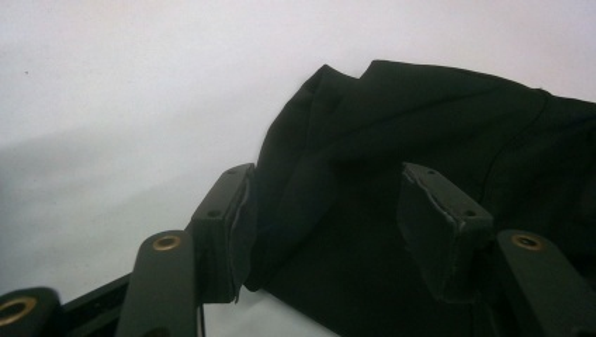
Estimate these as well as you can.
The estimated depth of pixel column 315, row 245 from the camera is 0.134 m.
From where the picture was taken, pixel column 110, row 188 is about 0.140 m away.
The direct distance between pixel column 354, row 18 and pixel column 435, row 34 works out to 0.069 m.
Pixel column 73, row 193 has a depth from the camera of 0.137 m.
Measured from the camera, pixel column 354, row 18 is 0.243 m away.
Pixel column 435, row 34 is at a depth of 0.251 m.
